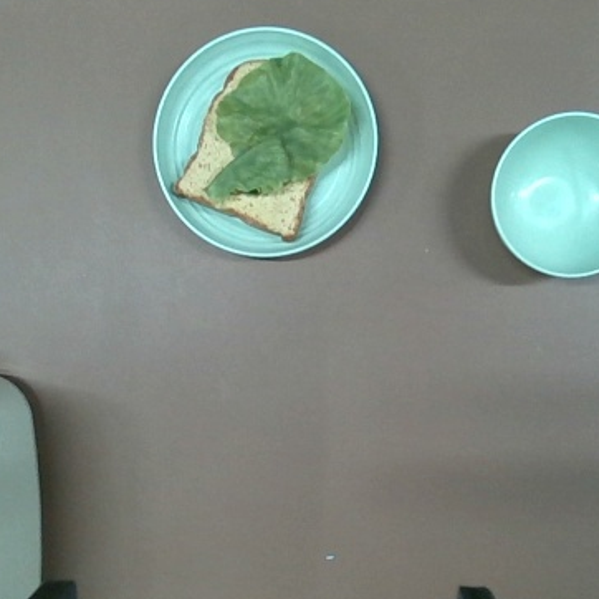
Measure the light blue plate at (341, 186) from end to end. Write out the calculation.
True size ≈ 20.1 cm
Edge pixels: (184, 222), (346, 61)
Size in pixels = √((346 - 184)² + (222 - 61)²) = 228 px
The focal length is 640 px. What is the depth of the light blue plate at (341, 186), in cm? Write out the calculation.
Distance from the camera = focal length · true size / size in pixels = 640 · 20.1 / 228 = 56.4 cm
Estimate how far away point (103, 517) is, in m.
0.620
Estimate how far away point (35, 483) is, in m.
0.593
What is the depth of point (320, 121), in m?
0.553
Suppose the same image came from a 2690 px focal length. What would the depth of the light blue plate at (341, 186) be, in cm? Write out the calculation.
Distance from the camera = focal length · true size / size in pixels = 2690 · 20.1 / 228 = 237.1 cm
